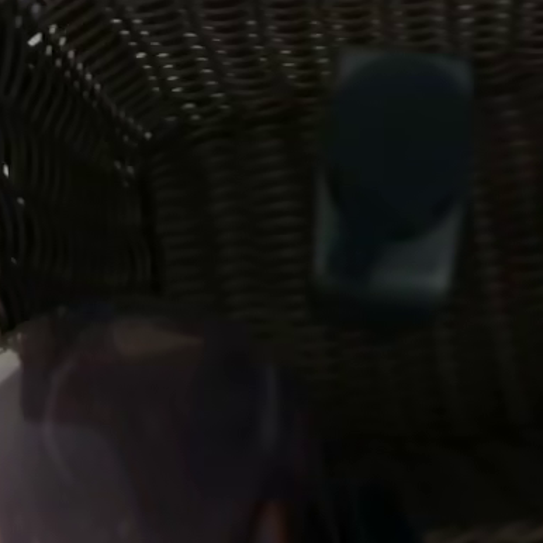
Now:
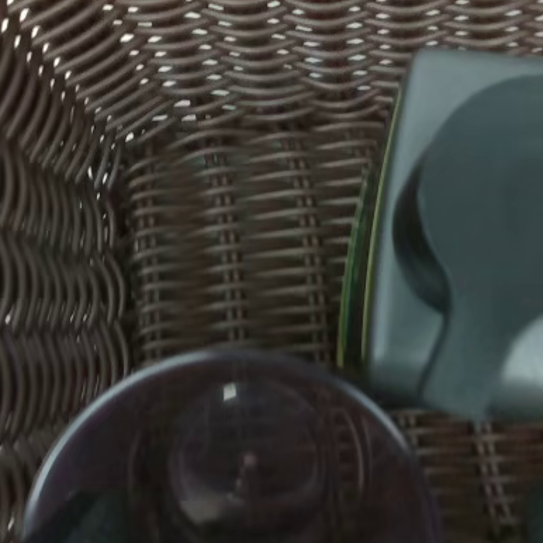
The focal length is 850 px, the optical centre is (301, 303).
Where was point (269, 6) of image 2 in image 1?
[248, 24]
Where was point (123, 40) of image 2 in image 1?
[137, 57]
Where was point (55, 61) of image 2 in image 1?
[87, 76]
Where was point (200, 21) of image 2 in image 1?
[196, 39]
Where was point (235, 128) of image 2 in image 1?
[232, 124]
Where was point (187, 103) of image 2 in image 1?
[192, 105]
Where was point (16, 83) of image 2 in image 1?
[59, 95]
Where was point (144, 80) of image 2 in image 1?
[156, 88]
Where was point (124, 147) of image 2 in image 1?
[144, 143]
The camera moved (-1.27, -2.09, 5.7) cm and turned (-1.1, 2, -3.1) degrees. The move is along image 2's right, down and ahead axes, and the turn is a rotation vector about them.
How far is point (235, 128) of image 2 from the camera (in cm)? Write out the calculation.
Match in image 1: (232, 124)
Lens distortion: small
With the camera's turn undone = (232, 124) rotated by (1.1, -2, 3.1) degrees = (212, 102)
Shift in y = 102 - 128 = -26 px
Pixels from centre = 102 - 303 = -201 px
Depth = (focal length × move down - pixels from centre × move ahead) / shift = (850 × (-2.09) - (-201) × 5.7) / (-26) = (-1776.5 - (-1145.7)) / (-26) = -630.8 / (-26) = 24.3 cm
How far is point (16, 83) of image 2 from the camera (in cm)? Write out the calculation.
Match in image 1: (59, 95)
Lens distortion: small
With the camera's turn undone = (59, 95) rotated by (1.1, -2, 3.1) degrees = (38, 62)
Shift in x = 38 - 16 = 22 px
Pixels from centre = 38 - 301 = -263 px
Depth = (focal length × move right - pixels from centre × move ahead) / shift = (850 × (-1.27) - (-263) × 5.7) / 22 = (-1079.5 - (-1499.1)) / 22 = 419.6 / 22 = 19.1 cm
